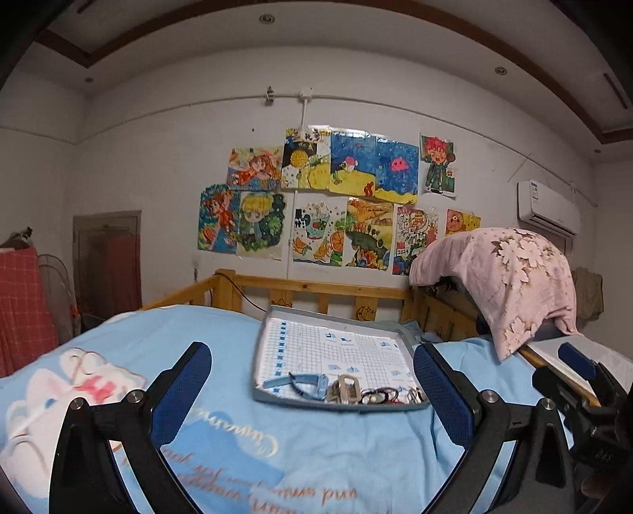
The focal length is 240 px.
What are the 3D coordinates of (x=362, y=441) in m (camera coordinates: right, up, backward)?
(0.079, -0.265, -0.320)

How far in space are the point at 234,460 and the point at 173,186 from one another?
1462 millimetres

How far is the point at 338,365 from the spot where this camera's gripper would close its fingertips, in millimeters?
382

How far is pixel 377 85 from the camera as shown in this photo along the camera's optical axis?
1.10m

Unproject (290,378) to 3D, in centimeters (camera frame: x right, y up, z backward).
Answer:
(-3.9, -17.9, -39.9)

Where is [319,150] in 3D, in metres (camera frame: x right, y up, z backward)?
(0.036, 0.672, -1.182)

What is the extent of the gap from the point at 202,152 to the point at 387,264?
124.3 centimetres

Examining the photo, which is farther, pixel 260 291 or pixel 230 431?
pixel 260 291

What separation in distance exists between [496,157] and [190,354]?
6.009ft

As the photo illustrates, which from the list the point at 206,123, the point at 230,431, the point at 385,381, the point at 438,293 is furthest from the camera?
the point at 206,123

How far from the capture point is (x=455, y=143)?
1.14 meters

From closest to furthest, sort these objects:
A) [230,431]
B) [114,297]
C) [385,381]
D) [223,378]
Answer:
[230,431]
[223,378]
[385,381]
[114,297]

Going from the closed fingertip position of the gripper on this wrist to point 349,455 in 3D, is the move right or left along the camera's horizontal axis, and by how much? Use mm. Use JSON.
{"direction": "right", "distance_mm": 55}

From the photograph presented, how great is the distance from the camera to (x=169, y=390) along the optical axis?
2.66 inches

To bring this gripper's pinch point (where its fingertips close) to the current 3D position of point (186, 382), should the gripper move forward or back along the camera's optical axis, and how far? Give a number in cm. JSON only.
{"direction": "back", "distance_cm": 5.1}

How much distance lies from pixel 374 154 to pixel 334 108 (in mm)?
350

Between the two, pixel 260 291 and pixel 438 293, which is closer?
pixel 438 293

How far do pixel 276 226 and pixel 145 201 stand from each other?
36.05 inches

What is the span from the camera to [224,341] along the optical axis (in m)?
0.45

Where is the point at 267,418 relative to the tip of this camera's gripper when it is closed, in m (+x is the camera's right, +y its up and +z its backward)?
(-0.071, -0.190, -0.202)

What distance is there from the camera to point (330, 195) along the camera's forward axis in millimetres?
1224

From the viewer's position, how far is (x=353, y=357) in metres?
0.51

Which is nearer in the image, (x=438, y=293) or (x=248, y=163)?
(x=438, y=293)

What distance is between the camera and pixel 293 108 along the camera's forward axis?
44.97 inches

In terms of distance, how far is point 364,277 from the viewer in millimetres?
1292

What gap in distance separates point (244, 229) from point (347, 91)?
101.3 centimetres

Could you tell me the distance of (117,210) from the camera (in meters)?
1.26
